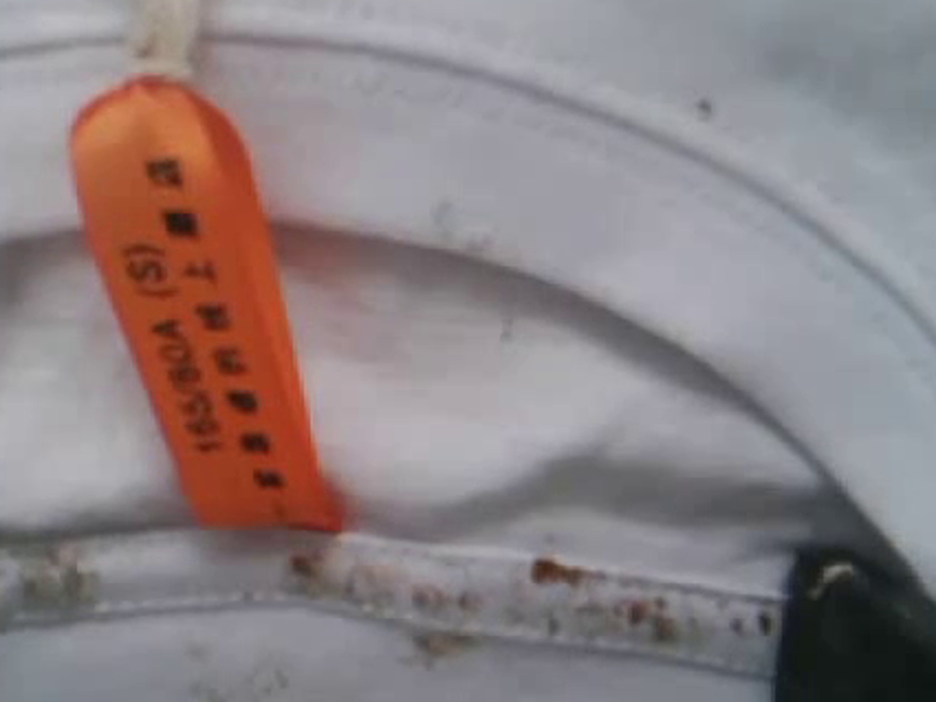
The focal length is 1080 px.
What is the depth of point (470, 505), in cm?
11.0
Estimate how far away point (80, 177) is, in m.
0.085
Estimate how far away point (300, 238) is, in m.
0.104
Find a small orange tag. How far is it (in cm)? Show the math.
Location: (175, 223)
Endpoints: (126, 336), (280, 292)
Size in the image = √((280 − 126)² + (336 − 292)²) = 160 px
True size ≈ 1.4 cm
Depth = focal length × true size / size in the image = 1080 × 1.4 / 160 = 9.4 cm
